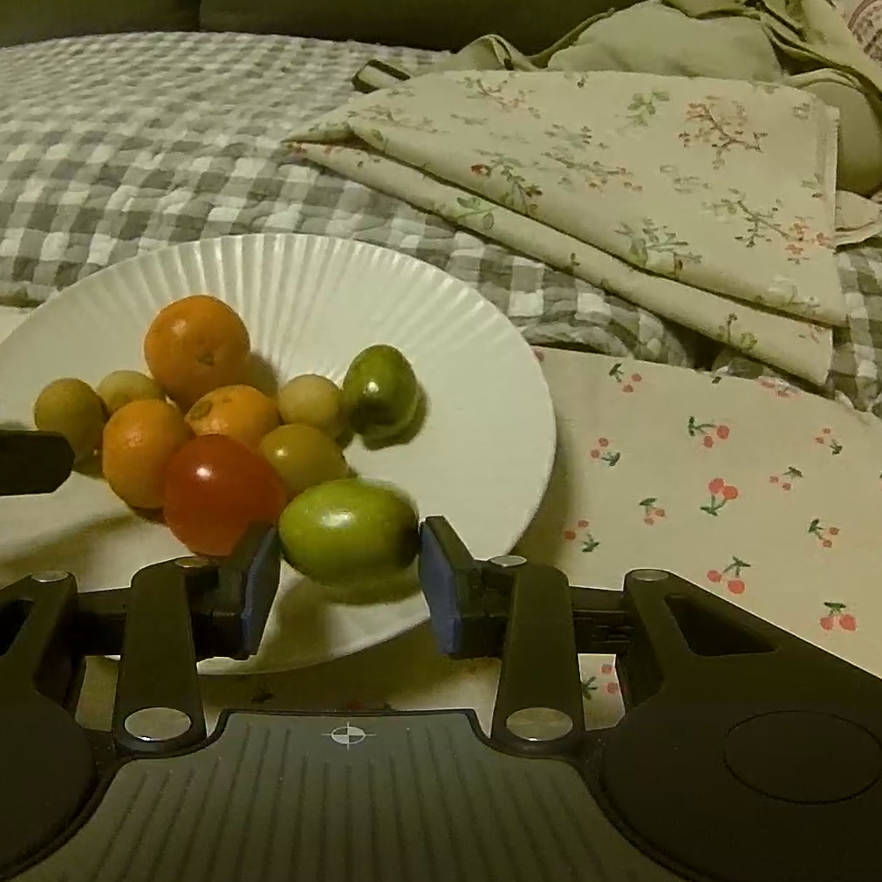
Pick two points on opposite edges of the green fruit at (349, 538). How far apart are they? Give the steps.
Actual size ≈ 2.2 cm
Opposite edges: (341, 479), (355, 583)
Size in the image = √((355 − 341)² + (583 − 479)²) = 105 px
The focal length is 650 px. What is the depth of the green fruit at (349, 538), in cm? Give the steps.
Depth = focal length × actual size / size in the image = 650 × 2.2 / 105 = 13.6 cm
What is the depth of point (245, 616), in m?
0.092
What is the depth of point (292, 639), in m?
0.154
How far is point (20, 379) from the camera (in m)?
0.234
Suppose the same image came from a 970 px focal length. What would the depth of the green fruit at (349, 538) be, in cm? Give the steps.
Depth = focal length × actual size / size in the image = 970 × 2.2 / 105 = 20.3 cm
